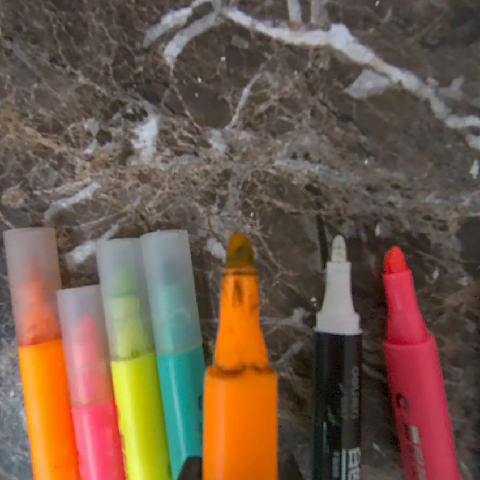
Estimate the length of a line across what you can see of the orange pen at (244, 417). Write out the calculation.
True span ≈ 1.4 cm
Edge pixels: (204, 417), (277, 418)
Span in pixels = √((277 - 204)² + (418 - 417)²) = 73 px
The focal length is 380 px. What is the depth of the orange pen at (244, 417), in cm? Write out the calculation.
Distance from the camera = focal length · true span / span in pixels = 380 · 1.4 / 73 = 7.3 cm
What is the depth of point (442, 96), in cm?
11.9
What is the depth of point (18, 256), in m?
0.122
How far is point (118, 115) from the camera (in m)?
0.132
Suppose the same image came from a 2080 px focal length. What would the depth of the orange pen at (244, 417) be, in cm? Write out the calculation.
Distance from the camera = focal length · true span / span in pixels = 2080 · 1.4 / 73 = 39.9 cm
